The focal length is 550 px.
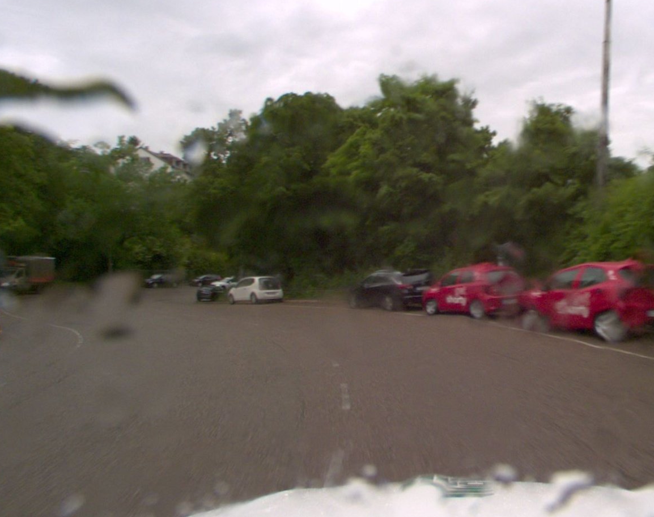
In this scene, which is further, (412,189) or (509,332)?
(412,189)

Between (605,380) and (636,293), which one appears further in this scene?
(636,293)

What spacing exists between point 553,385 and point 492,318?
329 inches

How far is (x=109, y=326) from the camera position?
2089cm

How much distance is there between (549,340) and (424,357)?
8.95 feet

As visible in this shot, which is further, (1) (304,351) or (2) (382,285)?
(2) (382,285)

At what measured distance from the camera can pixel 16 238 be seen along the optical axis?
48.6m

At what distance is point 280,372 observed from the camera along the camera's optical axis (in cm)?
921

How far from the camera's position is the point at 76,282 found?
65.1 m

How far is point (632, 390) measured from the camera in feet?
19.2

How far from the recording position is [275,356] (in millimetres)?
10965

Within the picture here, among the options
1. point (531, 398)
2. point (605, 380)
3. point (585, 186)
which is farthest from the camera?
point (585, 186)

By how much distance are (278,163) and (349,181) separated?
543 centimetres

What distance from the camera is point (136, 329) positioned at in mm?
18800

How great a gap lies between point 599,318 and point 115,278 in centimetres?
6393

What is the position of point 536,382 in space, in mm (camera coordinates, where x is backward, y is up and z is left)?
(-6834, -1619, -2779)

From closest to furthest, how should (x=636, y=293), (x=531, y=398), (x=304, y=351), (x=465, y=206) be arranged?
1. (x=531, y=398)
2. (x=636, y=293)
3. (x=304, y=351)
4. (x=465, y=206)

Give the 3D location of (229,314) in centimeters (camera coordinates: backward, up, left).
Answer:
(-2234, -216, 350)

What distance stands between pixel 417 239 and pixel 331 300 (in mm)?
5108

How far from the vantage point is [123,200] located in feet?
195

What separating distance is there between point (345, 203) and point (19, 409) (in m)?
22.6

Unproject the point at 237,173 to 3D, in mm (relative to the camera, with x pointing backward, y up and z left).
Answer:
(-36161, 5164, 5126)

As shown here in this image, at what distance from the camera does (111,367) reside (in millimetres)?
11245
